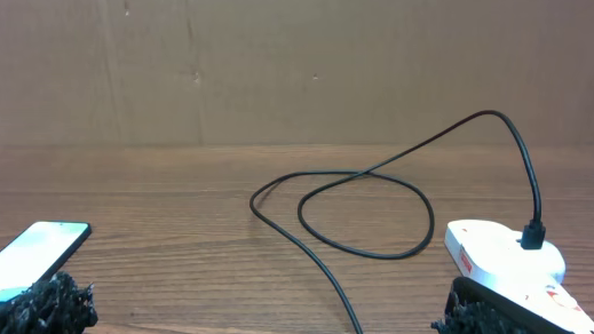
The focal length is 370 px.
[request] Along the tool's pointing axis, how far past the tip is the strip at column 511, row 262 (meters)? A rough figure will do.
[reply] 0.15
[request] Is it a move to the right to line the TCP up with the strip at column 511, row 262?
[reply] Yep.
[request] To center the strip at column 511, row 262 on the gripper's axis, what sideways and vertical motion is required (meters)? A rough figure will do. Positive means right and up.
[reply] 0.19, -0.12
